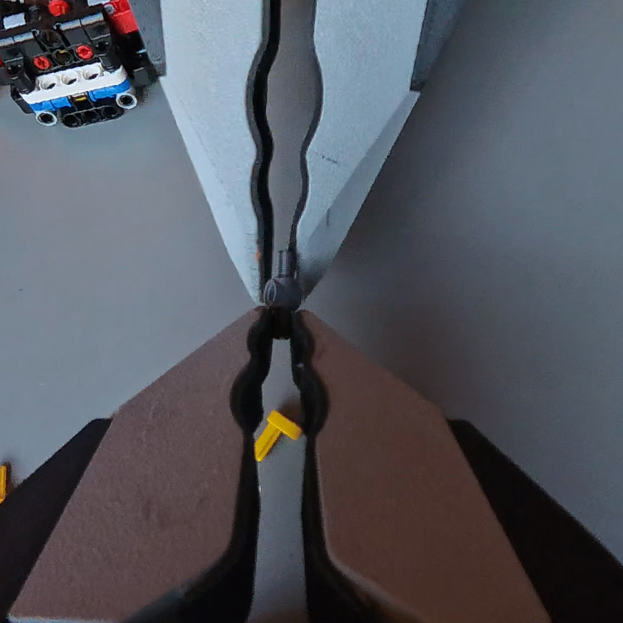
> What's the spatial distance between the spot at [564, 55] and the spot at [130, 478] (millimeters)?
~209mm
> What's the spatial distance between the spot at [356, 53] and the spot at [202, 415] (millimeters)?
~90mm
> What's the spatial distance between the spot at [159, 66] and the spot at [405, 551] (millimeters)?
~122mm
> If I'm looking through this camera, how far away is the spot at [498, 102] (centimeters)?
~20.9cm
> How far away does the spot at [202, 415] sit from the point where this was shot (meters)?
~0.094m
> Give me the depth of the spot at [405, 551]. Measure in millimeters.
~71mm
